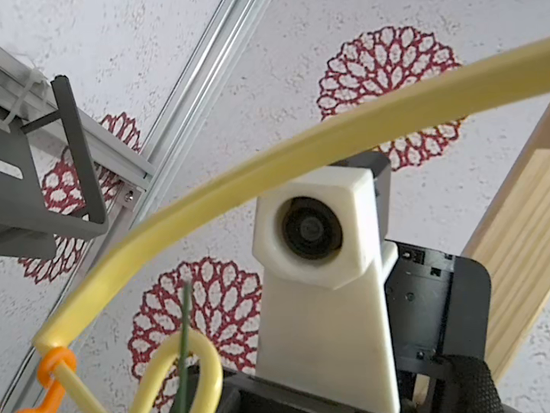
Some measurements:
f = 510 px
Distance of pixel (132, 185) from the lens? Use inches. Estimated at 23.8 inches.
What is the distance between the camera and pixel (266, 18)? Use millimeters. It's about 676 millimeters away.
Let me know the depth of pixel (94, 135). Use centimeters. It's 45.8 centimeters away.
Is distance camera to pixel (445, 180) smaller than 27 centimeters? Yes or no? no
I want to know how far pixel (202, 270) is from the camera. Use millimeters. 642 millimeters, roughly.
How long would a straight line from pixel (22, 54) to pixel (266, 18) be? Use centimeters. ~39.1 centimeters
